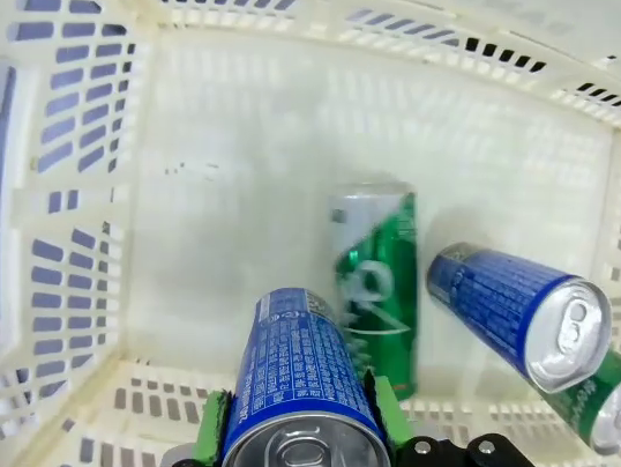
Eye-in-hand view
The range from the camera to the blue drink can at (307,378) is 4.5 in.
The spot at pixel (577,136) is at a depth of 10.9 in.
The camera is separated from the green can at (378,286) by 8.4 in.
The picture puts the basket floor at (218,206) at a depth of 10.6 in.
